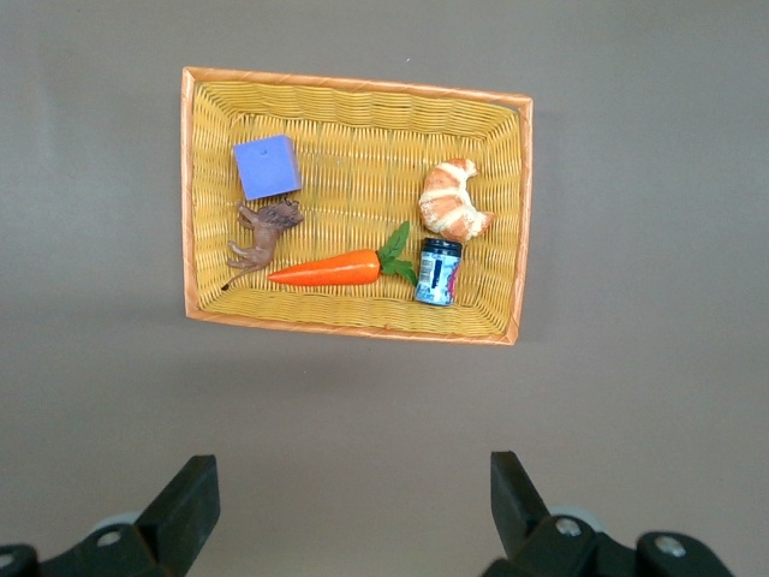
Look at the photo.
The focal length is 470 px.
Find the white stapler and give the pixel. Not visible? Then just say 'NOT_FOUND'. NOT_FOUND
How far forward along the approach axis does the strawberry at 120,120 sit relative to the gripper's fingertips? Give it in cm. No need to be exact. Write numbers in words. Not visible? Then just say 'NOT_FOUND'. NOT_FOUND
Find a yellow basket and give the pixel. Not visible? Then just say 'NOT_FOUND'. 355,320
